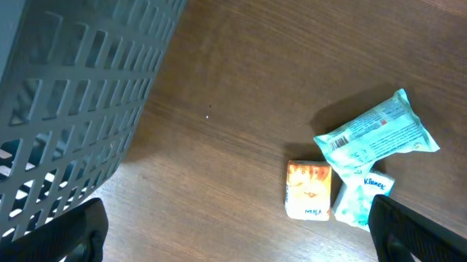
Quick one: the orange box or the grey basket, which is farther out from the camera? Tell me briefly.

The orange box is farther.

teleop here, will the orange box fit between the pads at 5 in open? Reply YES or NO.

YES.

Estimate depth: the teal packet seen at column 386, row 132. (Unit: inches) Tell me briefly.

It's 12.6 in away.

